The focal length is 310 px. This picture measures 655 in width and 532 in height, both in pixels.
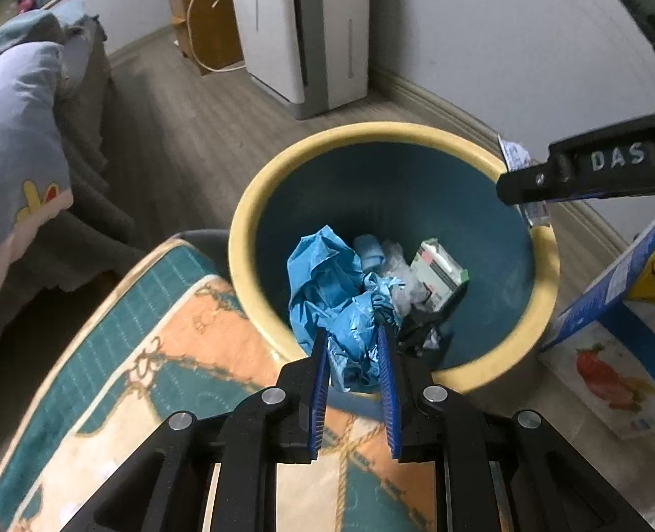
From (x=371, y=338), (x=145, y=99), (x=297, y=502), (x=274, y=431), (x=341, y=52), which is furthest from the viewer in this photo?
(x=145, y=99)

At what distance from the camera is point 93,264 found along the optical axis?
0.40m

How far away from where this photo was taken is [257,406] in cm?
7.3

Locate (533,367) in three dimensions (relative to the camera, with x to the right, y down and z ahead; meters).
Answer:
(0.322, 0.165, 0.390)

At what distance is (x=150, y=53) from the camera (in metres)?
1.48

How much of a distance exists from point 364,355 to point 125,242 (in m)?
0.52

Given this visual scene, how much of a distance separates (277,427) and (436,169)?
0.981 feet

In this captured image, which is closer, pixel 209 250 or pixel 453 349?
pixel 209 250

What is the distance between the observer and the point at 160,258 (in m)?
0.25

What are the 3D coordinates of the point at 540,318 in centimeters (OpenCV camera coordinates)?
(14.2, 3.7, 17.1)

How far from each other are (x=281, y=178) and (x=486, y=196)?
0.651 feet

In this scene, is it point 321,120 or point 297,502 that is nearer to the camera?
point 297,502

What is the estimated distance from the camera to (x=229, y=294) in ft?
0.77

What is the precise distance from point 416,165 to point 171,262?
0.26m

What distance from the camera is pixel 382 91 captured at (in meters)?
0.80

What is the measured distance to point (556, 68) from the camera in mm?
354

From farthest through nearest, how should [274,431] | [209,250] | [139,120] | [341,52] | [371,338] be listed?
[139,120], [341,52], [209,250], [371,338], [274,431]

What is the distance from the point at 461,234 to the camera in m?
0.34

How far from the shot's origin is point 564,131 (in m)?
0.42

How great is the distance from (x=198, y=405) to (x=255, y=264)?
112 millimetres

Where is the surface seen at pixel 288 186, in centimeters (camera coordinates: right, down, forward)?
(-3.6, -7.2, 27.6)

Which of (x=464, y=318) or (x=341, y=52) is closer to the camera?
(x=464, y=318)

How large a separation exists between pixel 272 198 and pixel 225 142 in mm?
586
